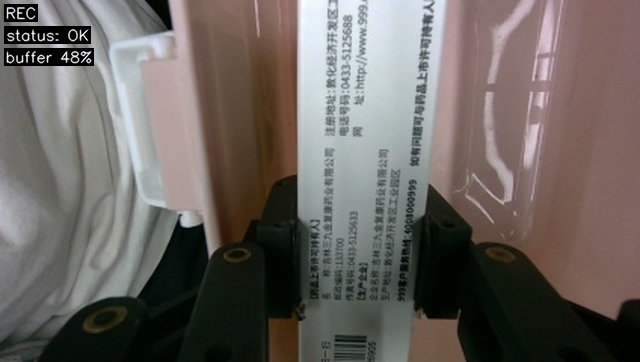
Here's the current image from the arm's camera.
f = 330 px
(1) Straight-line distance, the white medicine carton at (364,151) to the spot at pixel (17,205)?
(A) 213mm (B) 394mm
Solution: A
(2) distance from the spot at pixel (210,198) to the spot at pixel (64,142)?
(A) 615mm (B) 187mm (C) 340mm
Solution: B
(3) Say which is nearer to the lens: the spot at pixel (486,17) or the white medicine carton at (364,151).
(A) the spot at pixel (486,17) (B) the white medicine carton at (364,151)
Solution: B
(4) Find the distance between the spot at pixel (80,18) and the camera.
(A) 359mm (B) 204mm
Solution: B
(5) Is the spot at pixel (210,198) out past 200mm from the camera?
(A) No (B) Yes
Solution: A
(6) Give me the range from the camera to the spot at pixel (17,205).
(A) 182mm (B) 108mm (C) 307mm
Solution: A
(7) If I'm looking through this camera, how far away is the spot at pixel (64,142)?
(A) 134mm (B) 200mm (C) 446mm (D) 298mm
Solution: B
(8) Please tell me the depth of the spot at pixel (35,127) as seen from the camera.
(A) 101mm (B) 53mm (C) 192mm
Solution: C
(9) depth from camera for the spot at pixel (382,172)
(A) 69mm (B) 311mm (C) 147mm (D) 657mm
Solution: A
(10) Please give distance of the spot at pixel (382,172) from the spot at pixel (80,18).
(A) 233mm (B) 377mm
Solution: A
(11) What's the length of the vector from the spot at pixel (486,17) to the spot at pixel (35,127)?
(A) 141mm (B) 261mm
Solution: B
